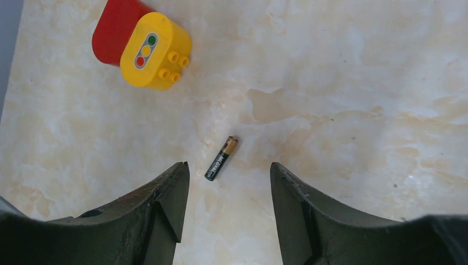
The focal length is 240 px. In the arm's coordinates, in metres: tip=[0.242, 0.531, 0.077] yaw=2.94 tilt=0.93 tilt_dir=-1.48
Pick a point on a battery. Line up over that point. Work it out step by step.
Battery: at (228, 148)
Where the gripper would land: (252, 158)
Offset right in the picture ≈ -0.018 m
Offset up in the picture ≈ 0.009 m
Picture right, in the arm's axes = (cos(yaw), sin(yaw)) = (cos(2.94), sin(2.94)) = (-0.980, 0.200)
Picture up, in the arm's axes = (-sin(yaw), cos(yaw)) = (-0.200, -0.980)
Move = offset right · picture right + offset up · picture up = -0.018 · (-0.980, 0.200) + 0.009 · (-0.200, -0.980) = (0.016, -0.012) m
Goal = tip + move = (0.242, 0.531) + (0.016, -0.012) = (0.258, 0.519) m
Length of the move = √(0.016² + (-0.012)²) = 0.02000 m
Already lined up (within 0.02 m)? 0.02000 ≥ 0.02, so no
